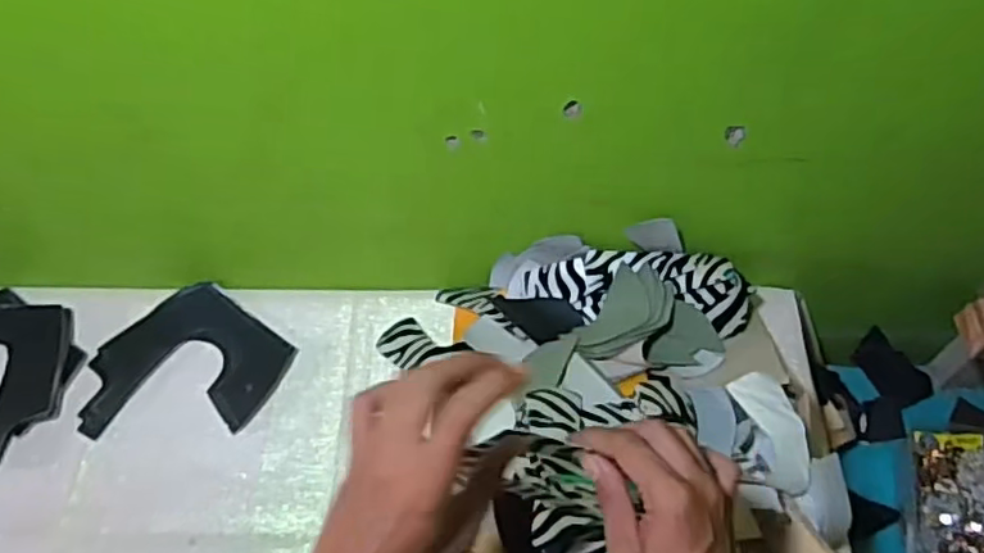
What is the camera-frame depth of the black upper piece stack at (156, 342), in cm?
83.9
